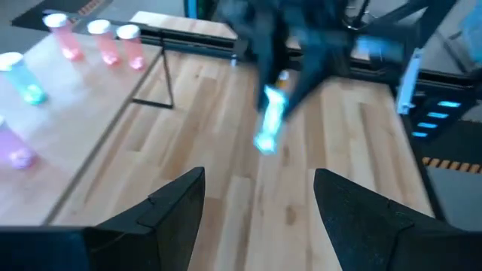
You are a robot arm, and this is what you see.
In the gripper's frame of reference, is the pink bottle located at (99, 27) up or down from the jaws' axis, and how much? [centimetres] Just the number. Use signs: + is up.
8.5
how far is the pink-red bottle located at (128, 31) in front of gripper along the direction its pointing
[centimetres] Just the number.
27.0
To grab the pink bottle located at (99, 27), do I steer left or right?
left
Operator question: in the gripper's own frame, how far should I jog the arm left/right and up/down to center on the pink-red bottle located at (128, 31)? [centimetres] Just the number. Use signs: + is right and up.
(-17.0, 8.0)
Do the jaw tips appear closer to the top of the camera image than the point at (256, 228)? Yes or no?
Yes.
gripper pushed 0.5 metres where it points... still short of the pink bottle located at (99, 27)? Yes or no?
No.
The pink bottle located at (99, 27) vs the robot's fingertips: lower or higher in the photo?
Higher.
